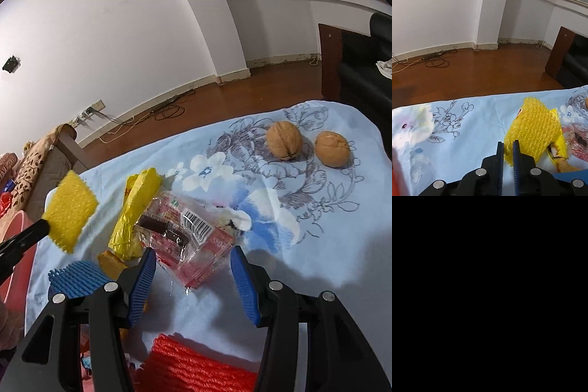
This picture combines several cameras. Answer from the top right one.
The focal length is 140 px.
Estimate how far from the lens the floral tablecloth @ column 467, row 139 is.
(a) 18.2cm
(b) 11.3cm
(a)
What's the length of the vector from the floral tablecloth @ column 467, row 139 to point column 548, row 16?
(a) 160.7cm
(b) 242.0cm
(b)
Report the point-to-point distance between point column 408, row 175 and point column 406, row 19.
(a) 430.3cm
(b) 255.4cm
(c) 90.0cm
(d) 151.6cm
(d)
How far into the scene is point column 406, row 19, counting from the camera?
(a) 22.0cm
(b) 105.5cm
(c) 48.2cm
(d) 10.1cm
(b)
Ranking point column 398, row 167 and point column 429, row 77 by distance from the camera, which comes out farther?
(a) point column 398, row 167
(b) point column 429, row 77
(b)
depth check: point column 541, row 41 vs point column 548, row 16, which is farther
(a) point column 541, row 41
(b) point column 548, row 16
(a)
